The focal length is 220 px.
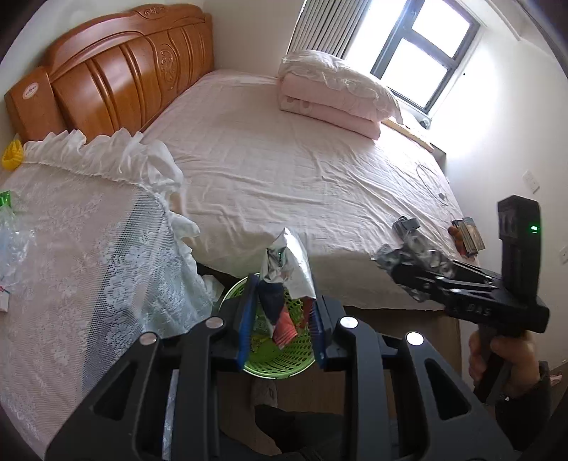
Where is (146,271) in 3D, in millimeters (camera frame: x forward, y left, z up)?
(250, 178, -55)

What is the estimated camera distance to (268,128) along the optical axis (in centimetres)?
95.8

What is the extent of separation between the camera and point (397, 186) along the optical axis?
0.981m

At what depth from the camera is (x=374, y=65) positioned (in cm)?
166.1

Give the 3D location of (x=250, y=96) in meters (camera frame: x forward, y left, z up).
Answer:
(1.112, 0.174, 0.793)

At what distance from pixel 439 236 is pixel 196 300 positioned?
1078mm

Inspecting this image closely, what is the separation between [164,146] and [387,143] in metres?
1.379

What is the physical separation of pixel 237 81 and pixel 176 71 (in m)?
0.489

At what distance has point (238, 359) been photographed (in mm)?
63

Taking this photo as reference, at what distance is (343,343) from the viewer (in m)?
0.071

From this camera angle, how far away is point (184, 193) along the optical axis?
0.640 m

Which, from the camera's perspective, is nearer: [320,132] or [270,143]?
[270,143]

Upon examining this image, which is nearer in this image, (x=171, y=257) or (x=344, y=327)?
(x=344, y=327)

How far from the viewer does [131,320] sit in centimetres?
21.0

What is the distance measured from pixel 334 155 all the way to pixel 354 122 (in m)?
0.353

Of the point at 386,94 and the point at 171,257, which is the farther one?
the point at 386,94

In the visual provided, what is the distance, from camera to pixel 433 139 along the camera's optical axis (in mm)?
1791

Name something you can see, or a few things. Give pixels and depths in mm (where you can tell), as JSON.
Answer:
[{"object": "lace-covered nightstand", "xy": [89, 248]}, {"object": "crumpled foil wrapper", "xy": [284, 270], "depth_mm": 109}, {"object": "green basket", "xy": [302, 358], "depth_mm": 489}, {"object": "crumpled clear plastic wrapper", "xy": [14, 238]}]
